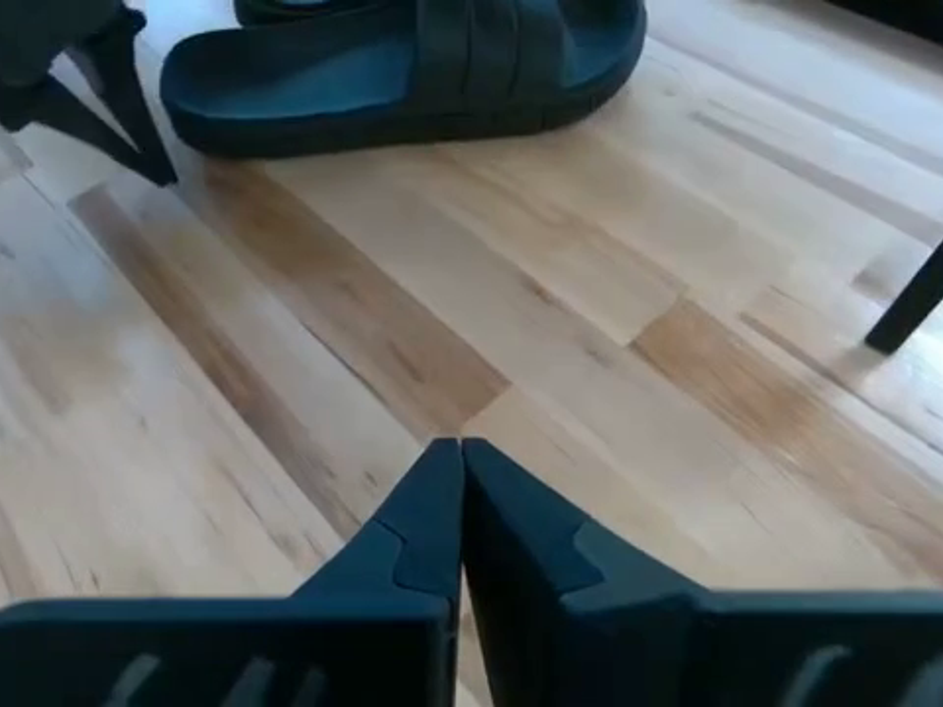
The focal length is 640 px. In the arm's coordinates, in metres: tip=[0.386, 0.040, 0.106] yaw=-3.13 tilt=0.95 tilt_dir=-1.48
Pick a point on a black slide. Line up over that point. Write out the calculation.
Black slide: at (421, 69)
Going straight down, the gripper lands at: (481, 611)
Gap right in the picture ≈ -0.013 m
Gap up in the picture ≈ 0.229 m
Picture right, in the arm's axes = (cos(yaw), sin(yaw)) = (cos(-3.13), sin(-3.13)) = (-1.000, -0.012)
Picture up, in the arm's axes = (-sin(yaw), cos(yaw)) = (0.012, -1.000)
Move = gap right · picture right + gap up · picture up = -0.013 · (-1.000, -0.012) + 0.229 · (0.012, -1.000) = (0.016, -0.229) m
Goal = tip + move = (0.386, 0.040) + (0.016, -0.229) = (0.402, -0.189) m
Length of the move = √(0.016² + (-0.229)²) = 0.230 m
Lined up before the move (within 0.02 m)? 0.230 ≥ 0.02, so no
